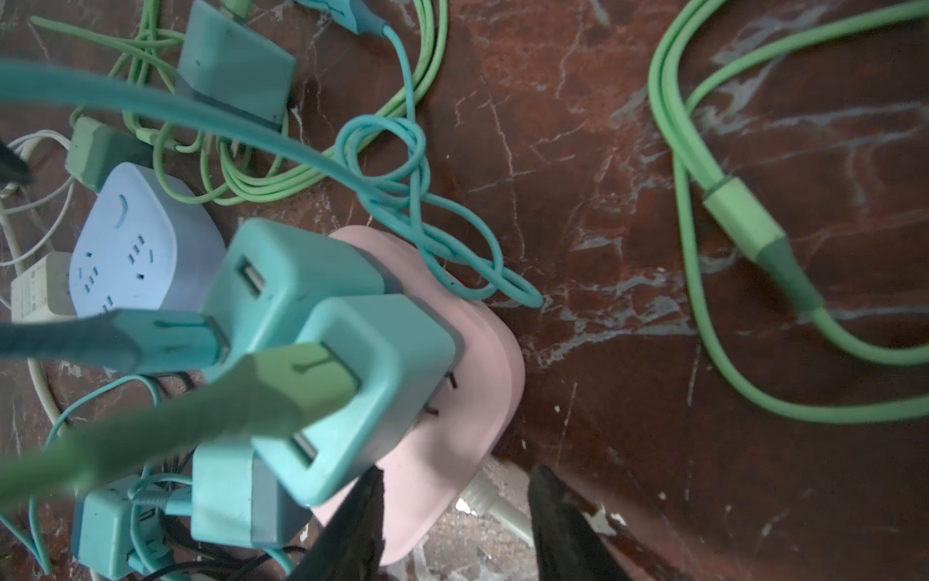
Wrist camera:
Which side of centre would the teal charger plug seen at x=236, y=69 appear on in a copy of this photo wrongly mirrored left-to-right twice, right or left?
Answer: Left.
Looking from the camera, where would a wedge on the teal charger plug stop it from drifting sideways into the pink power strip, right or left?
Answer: Right.
